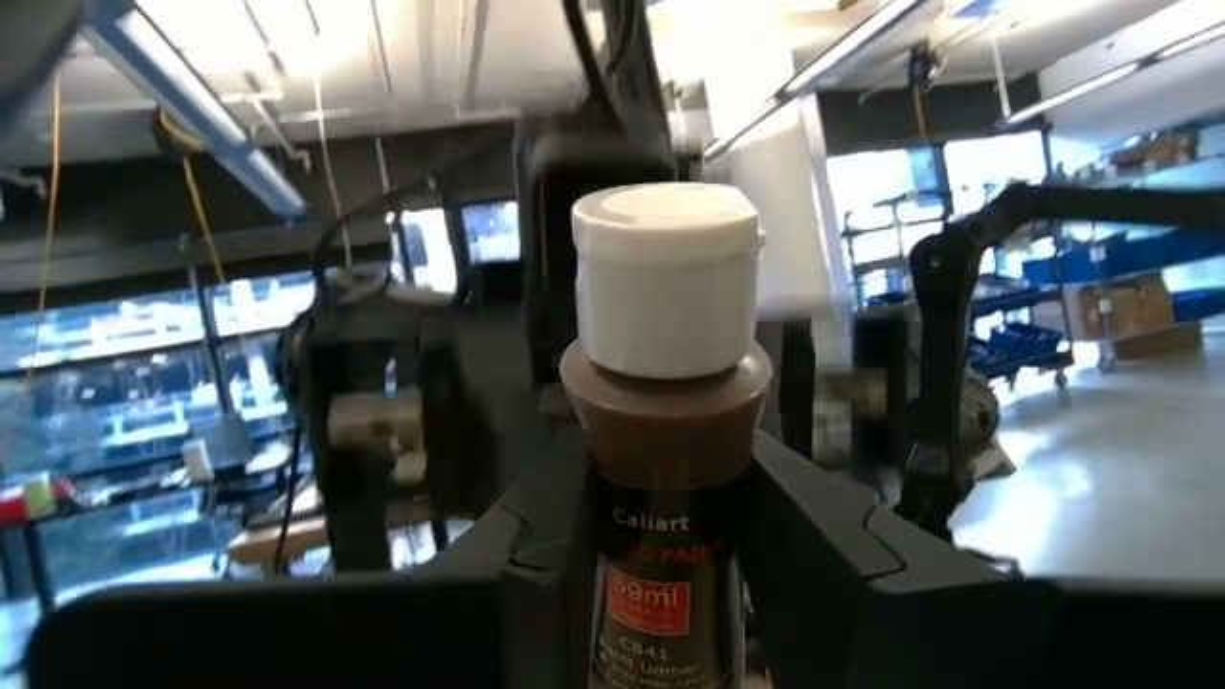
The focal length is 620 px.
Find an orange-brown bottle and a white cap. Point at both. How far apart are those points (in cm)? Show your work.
Orange-brown bottle: at (665, 364), depth ≈ 8.3 cm
White cap: at (670, 238), depth ≈ 7.7 cm
Offset in the image plane ≈ 1.6 cm
Depth offset = 8.3 - 7.7 = 0.6 cm
Total distance = √(offset in the image plane² + depth offset²) = √(1.6² + 0.6²) = 1.7 cm
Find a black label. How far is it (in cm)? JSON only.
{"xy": [670, 592], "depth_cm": 9.2}
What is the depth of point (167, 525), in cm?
373.4
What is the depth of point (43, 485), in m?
3.344
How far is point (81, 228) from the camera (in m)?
3.955
